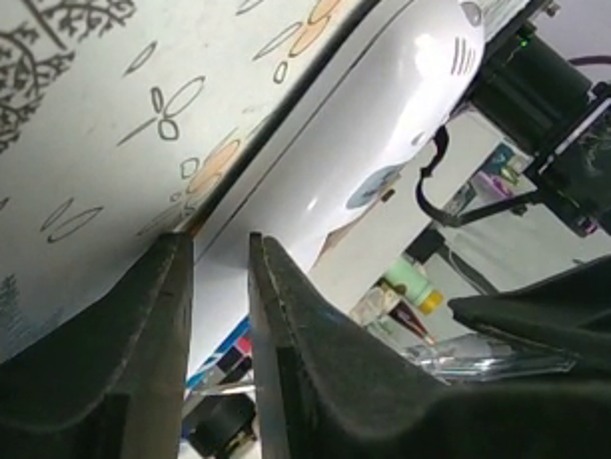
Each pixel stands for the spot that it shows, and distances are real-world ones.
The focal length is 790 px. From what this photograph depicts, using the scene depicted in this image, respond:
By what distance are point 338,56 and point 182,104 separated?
43 millimetres

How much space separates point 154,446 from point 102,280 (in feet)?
0.157

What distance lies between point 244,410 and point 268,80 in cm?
108.3

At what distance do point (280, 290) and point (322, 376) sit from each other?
0.030 m

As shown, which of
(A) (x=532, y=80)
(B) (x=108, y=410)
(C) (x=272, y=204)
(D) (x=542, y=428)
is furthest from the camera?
(A) (x=532, y=80)

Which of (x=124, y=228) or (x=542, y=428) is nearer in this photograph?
(x=542, y=428)

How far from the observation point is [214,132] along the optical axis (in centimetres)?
11.5

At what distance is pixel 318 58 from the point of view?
0.439 ft

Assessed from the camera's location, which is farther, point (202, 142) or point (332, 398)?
point (202, 142)

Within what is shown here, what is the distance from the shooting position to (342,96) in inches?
5.11

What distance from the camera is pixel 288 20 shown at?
0.102 metres

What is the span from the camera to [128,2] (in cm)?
6.1

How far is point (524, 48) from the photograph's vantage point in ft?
1.653

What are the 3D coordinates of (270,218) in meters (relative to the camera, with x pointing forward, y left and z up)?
(0.142, 0.007, 0.002)

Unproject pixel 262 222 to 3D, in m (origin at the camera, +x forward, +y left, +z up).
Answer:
(0.143, 0.008, 0.001)

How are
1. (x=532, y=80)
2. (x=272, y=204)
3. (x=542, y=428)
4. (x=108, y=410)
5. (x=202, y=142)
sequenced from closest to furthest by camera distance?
(x=542, y=428)
(x=108, y=410)
(x=202, y=142)
(x=272, y=204)
(x=532, y=80)

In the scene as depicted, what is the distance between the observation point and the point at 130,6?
6.2cm

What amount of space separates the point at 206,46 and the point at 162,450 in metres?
0.050

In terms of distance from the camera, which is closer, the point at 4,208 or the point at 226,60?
the point at 4,208

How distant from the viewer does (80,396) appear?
0.072 m

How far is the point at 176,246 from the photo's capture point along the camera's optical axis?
13.0cm

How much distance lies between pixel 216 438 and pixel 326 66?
106.3 cm

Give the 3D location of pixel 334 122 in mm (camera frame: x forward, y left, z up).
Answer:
(131, -5, 18)
